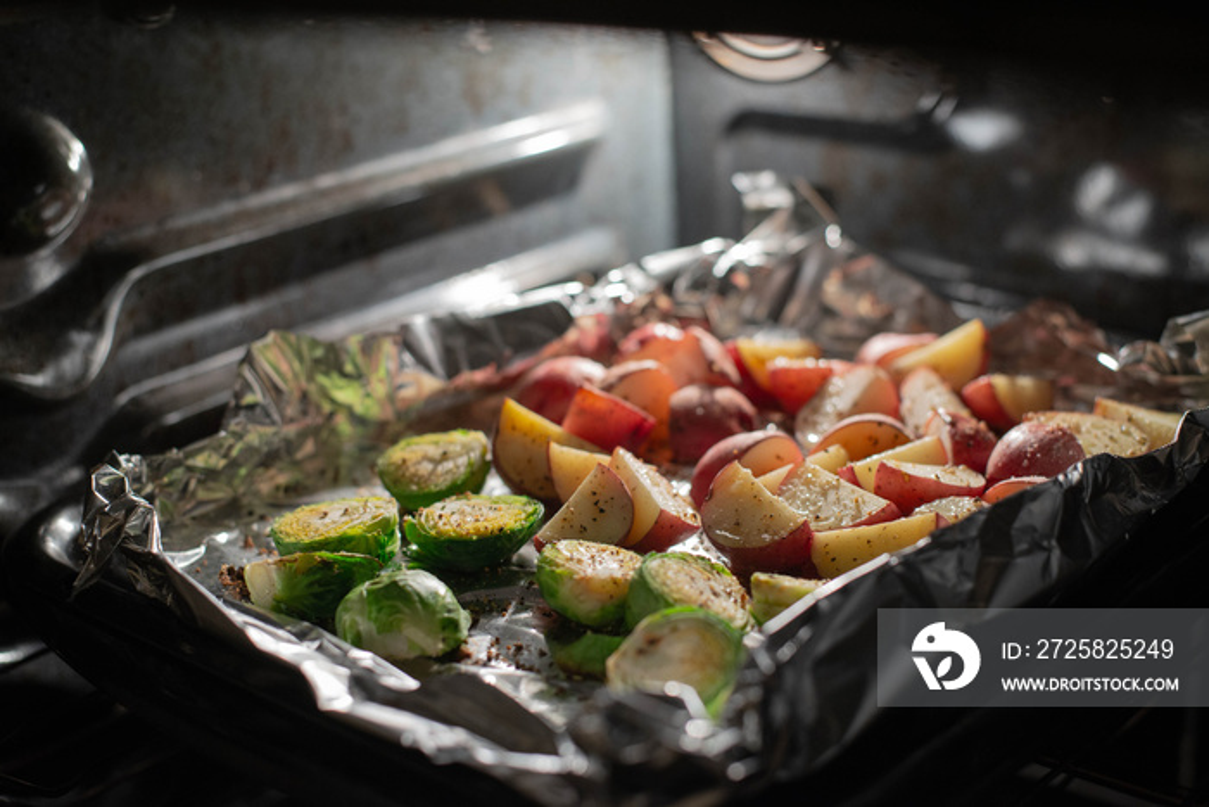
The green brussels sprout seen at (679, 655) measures four centimetres across.
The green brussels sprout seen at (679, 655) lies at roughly forty-two centimetres from the camera.
